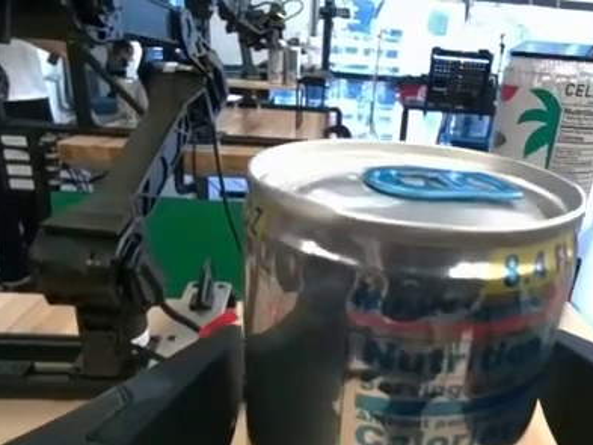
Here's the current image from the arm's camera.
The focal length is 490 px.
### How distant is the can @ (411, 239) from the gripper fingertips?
~0.048 m.

